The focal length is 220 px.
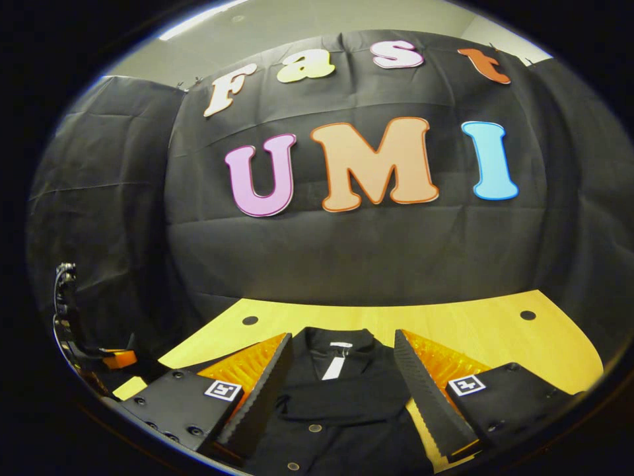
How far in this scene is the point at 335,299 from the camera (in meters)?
0.723

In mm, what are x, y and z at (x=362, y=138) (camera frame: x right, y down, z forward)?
(131, -347, 591)

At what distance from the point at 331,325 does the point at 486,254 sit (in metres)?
0.547

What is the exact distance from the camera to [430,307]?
0.580 meters

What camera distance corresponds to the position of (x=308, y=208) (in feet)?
2.271

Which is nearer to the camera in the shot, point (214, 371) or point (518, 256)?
point (214, 371)

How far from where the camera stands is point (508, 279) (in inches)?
20.07

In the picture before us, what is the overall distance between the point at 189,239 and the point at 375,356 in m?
0.916

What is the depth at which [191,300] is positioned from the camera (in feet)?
3.197

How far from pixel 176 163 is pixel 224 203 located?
41.0 centimetres

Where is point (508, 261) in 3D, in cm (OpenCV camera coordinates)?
(62.2, 6.7, 50.5)

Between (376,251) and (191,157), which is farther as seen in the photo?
(191,157)

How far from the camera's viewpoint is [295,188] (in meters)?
0.691

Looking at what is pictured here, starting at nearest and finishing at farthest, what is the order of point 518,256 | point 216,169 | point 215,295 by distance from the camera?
point 518,256 < point 216,169 < point 215,295

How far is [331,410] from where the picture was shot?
258 mm

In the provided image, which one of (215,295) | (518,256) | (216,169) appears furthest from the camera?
(215,295)

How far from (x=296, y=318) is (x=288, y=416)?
1.311 feet

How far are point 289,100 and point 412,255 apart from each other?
74.8 centimetres

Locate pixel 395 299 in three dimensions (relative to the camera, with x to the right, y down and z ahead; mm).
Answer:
(259, 227, 656)

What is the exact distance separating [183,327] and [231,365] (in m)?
1.194

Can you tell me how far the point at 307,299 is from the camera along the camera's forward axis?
75.6cm

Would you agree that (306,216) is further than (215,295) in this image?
No

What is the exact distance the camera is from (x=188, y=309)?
989 millimetres
